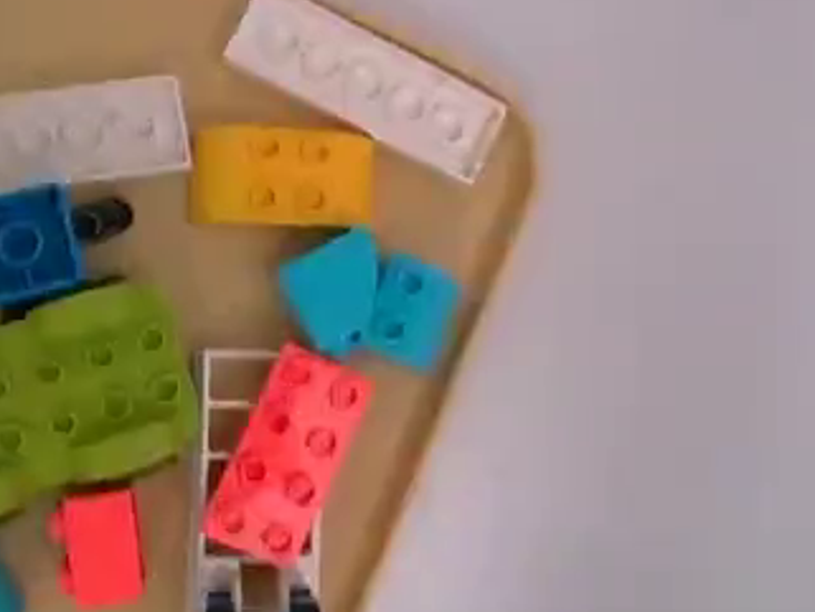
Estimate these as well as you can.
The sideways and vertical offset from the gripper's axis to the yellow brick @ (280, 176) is 3cm left and 6cm down.
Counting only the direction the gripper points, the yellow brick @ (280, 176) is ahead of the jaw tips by 23cm.
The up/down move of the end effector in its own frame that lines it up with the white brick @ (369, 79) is 4cm down.
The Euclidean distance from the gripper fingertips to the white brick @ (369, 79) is 26cm.
